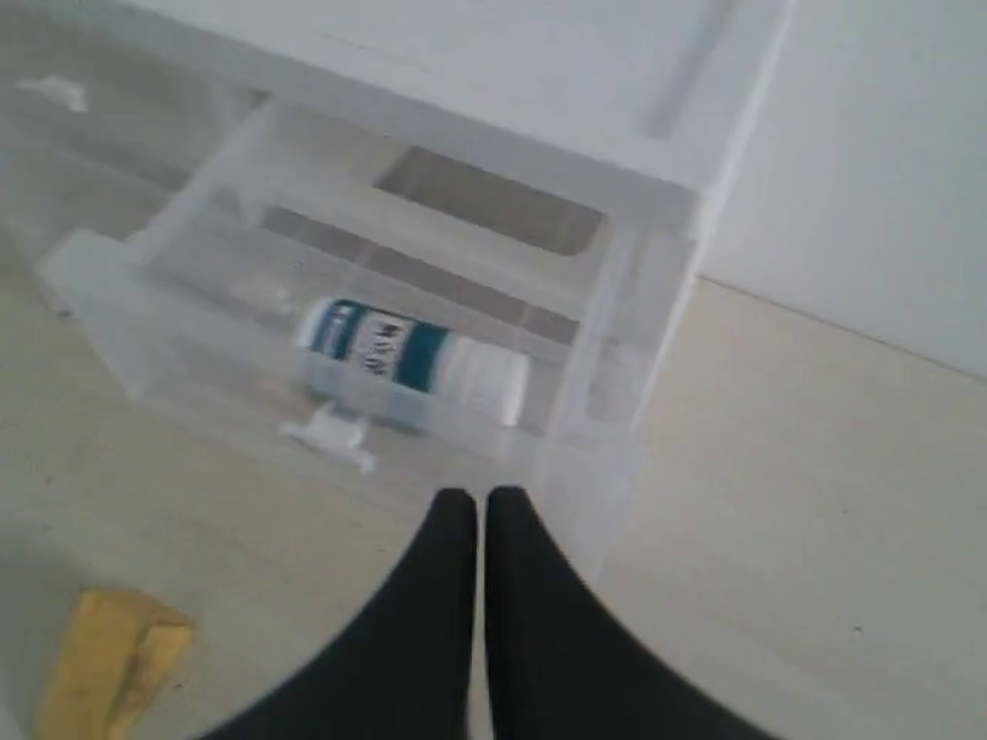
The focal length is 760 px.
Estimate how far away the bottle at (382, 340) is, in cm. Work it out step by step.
True size ≈ 7.5 cm
Endpoints: (306, 312), (524, 393)
Apparent size = √((524 − 306)² + (393 − 312)²) = 233 px
Depth = focal length × true size ÷ apparent size = 760 × 7.5 ÷ 233 = 24.5 cm
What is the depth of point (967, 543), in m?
0.42
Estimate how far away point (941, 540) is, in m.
0.42
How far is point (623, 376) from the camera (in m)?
0.31
